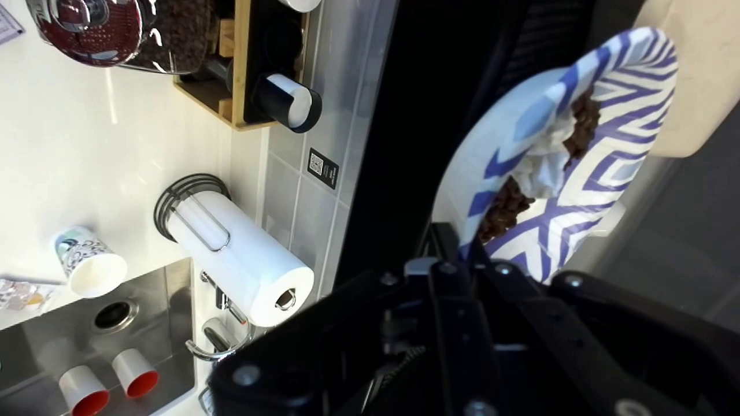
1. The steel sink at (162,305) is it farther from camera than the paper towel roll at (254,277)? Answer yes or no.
Yes.
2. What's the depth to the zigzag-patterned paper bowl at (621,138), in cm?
Looks like 20.8 cm.
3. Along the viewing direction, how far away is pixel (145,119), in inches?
29.6 in from the camera.
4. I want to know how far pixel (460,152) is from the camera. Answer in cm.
Depth: 16.2 cm.
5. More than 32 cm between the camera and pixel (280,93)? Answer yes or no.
Yes.
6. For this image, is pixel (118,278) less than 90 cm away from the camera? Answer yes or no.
Yes.
